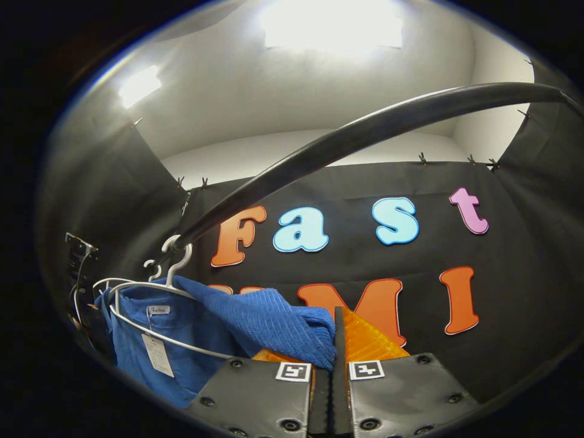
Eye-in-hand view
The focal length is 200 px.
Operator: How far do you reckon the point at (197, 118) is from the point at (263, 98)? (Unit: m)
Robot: approx 0.89 m
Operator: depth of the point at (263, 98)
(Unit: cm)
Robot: 173 cm, roughly.
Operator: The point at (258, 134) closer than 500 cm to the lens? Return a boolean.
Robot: true
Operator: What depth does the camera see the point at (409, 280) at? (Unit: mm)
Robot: It's about 590 mm away.
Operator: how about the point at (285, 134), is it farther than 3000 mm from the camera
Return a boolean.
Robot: false
